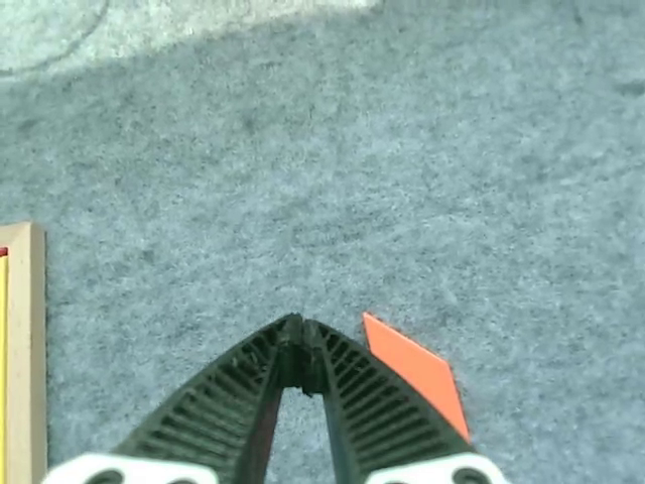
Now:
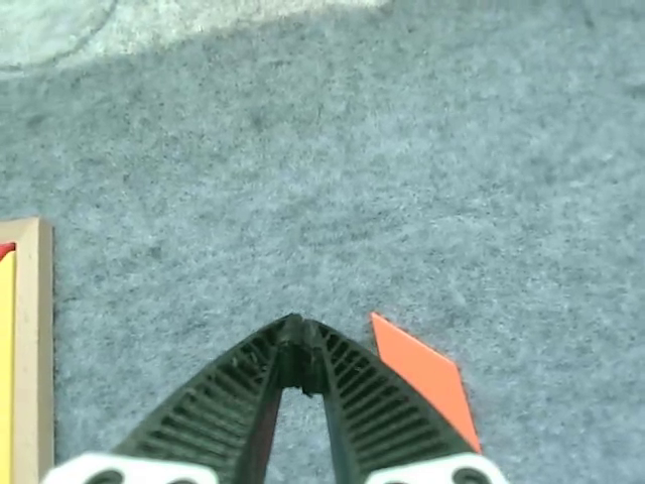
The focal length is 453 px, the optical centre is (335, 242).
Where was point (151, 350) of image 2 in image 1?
[144, 353]
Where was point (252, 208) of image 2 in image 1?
[244, 210]
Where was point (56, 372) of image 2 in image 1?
[49, 377]
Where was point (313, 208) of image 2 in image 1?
[305, 209]
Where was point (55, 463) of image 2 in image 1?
[49, 466]
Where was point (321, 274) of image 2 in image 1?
[314, 275]
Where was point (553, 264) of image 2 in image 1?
[545, 262]
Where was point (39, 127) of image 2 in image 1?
[31, 131]
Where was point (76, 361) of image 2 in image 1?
[68, 365]
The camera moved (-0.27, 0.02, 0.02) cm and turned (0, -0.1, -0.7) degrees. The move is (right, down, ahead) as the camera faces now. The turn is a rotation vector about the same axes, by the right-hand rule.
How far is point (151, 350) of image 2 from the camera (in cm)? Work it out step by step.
Match in image 1: (144, 353)
Lens distortion: small
With the camera's turn undone = (144, 353) rotated by (0, 0.1, 0.7) degrees = (144, 351)
Parallax in x = 144 - 151 = -7 px, too small to triangulate
Depth ≈ 17.5 cm
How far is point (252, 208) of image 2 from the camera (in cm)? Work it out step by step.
Match in image 1: (244, 210)
Lens distortion: small
With the camera's turn undone = (244, 210) rotated by (0, 0.1, 0.7) degrees = (245, 209)
Parallax in x = 245 - 252 = -7 px, too small to triangulate
Depth ≈ 18.7 cm
